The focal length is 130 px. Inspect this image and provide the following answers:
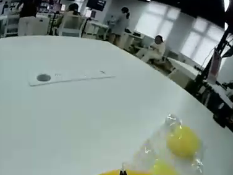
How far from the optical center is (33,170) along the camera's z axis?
0.125 meters

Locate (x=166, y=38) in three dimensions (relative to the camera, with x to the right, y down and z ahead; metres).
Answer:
(1.844, -1.922, 4.502)

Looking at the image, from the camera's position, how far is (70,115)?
0.243 meters

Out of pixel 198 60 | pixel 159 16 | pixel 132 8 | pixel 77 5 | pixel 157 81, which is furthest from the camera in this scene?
pixel 132 8

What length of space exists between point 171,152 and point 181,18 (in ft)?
17.284

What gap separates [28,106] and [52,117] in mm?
61

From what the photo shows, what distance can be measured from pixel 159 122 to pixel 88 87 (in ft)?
0.709

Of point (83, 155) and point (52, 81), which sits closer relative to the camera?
point (83, 155)

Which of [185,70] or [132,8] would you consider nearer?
[185,70]

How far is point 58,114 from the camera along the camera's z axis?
0.768 ft

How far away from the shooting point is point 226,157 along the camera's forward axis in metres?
0.286

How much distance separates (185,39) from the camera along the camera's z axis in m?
4.074

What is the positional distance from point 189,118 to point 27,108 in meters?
0.495

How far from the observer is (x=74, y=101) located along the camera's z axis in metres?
0.285

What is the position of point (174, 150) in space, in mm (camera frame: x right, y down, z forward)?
(128, 134, 242)

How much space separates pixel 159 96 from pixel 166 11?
527.7cm

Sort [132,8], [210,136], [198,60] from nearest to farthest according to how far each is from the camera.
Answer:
[210,136]
[198,60]
[132,8]

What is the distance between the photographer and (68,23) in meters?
2.324

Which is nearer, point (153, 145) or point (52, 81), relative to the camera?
point (153, 145)

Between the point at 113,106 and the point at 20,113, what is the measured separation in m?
0.216

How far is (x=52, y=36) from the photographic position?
2.503 feet

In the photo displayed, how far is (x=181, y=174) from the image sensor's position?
0.196 meters

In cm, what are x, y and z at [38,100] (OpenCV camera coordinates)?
(-16.8, 2.1, 24.6)
